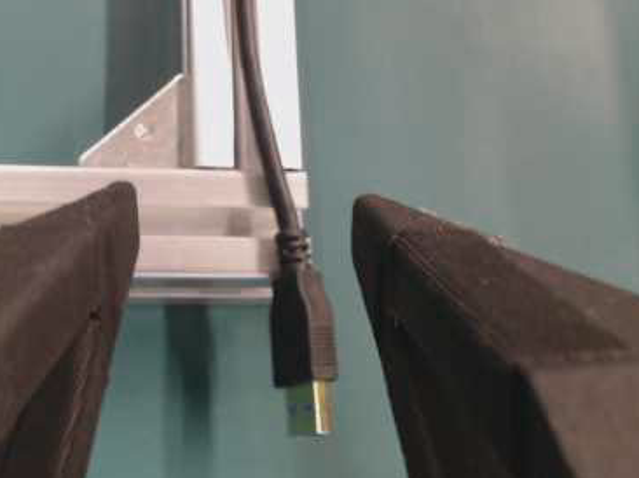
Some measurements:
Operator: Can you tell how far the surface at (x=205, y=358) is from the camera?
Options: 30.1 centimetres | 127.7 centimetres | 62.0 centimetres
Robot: 30.1 centimetres
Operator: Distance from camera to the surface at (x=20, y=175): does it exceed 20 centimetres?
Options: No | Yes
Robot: Yes
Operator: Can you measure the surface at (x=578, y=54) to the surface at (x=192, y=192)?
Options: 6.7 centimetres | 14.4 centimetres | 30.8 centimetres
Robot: 14.4 centimetres
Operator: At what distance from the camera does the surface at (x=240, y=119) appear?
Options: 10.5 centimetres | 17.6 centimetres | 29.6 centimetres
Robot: 29.6 centimetres
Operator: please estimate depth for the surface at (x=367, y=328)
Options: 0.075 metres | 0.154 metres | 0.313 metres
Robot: 0.313 metres
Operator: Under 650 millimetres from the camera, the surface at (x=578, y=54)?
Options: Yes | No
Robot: Yes
